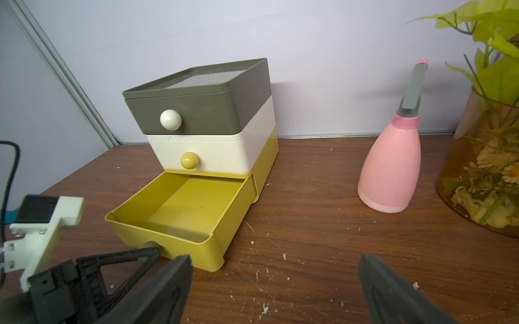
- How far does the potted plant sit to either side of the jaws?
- 29.9 cm to the right, more or less.
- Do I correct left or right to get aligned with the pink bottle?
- Right!
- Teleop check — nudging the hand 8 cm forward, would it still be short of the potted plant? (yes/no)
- yes
